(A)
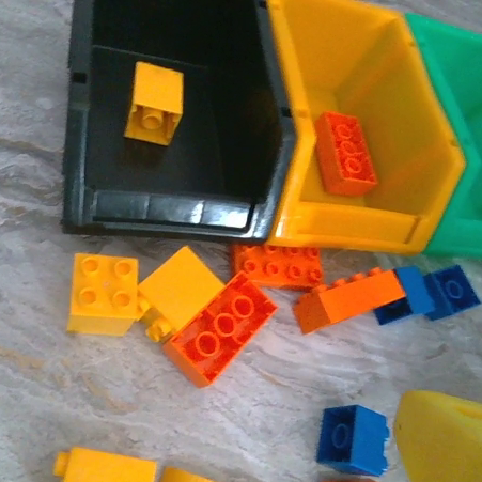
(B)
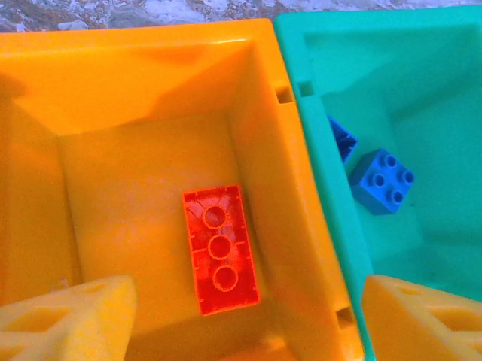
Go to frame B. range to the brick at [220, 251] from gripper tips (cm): 6.5
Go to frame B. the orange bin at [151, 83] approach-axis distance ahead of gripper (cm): 6.8
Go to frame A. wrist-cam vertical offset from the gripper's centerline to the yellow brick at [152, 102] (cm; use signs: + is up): 4.6
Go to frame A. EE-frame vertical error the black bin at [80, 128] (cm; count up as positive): 4.1
